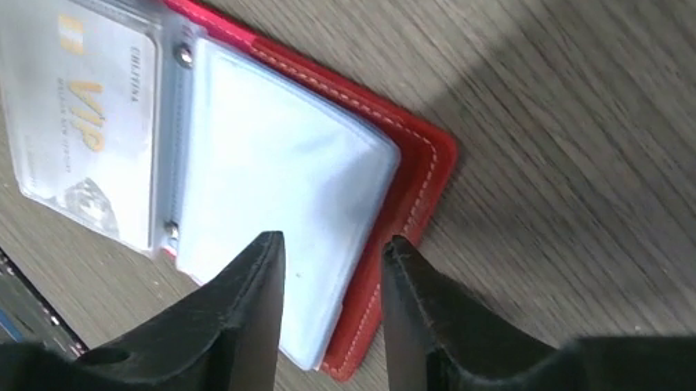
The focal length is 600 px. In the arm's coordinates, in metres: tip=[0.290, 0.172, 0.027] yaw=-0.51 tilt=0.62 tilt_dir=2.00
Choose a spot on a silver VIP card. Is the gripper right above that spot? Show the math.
Silver VIP card: at (73, 20)
Going straight down, the gripper lands at: (343, 230)
Error right in the image ≈ -0.080 m
Error up in the image ≈ 0.046 m
Image right, in the arm's axes = (cos(yaw), sin(yaw)) = (cos(-0.51), sin(-0.51)) = (0.873, -0.488)
Image up, in the arm's axes = (-sin(yaw), cos(yaw)) = (0.488, 0.873)
Move = error right × image right + error up × image up = -0.080 × (0.873, -0.488) + 0.046 × (0.488, 0.873) = (-0.047, 0.079) m
Goal = tip + move = (0.290, 0.172) + (-0.047, 0.079) = (0.243, 0.251) m
Distance to move = √((-0.047)² + 0.079²) = 0.092 m
Lined up (within 0.02 m)? 0.092 ≥ 0.02, so no
